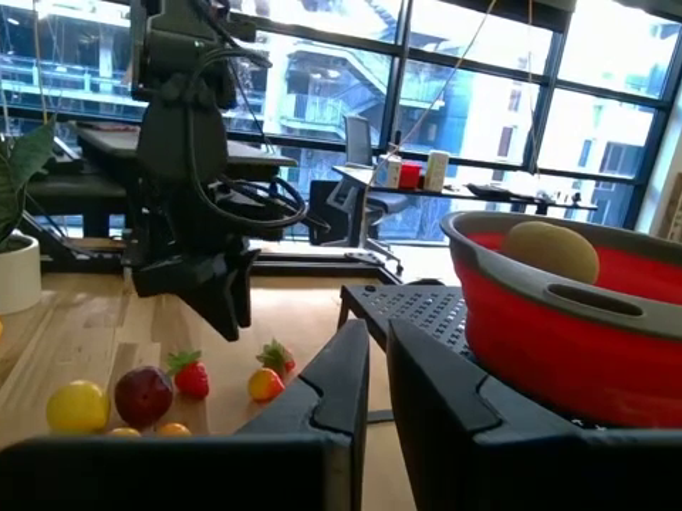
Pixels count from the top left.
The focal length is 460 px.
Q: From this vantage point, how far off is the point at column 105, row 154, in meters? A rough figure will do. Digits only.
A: 1.0
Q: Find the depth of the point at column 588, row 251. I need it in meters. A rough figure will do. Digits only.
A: 0.3
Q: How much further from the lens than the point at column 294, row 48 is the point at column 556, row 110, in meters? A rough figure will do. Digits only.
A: 0.6
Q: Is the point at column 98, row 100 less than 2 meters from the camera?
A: no
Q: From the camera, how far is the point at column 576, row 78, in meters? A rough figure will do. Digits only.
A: 3.9
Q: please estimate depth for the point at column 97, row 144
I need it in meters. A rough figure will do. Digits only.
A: 1.1
